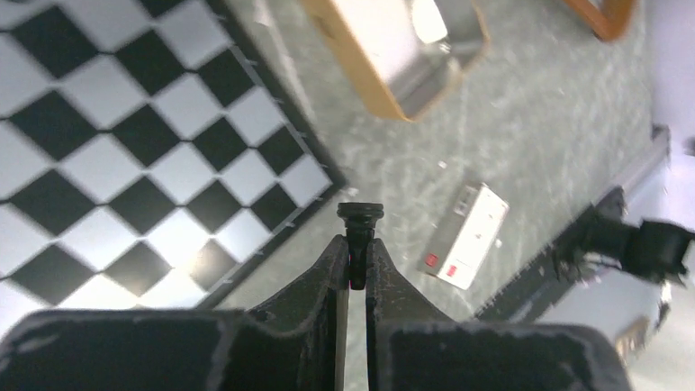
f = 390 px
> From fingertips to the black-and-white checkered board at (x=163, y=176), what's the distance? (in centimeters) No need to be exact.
17
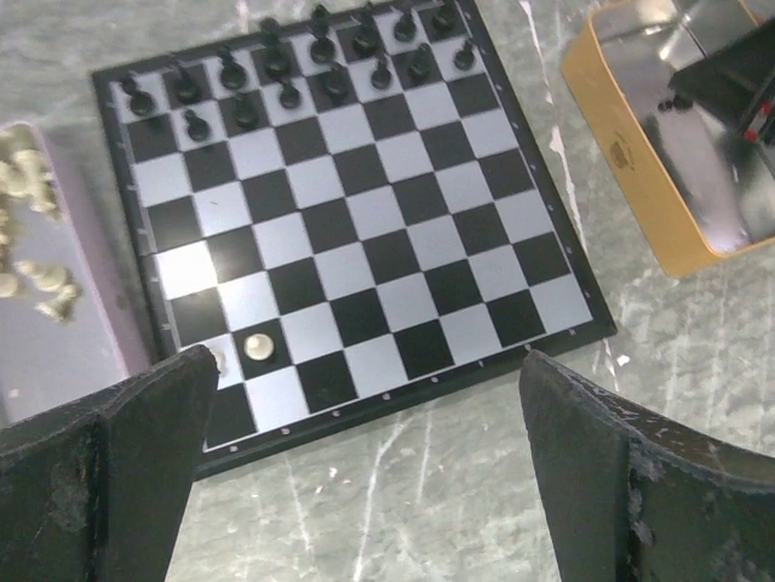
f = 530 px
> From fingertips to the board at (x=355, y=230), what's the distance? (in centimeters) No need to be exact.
20
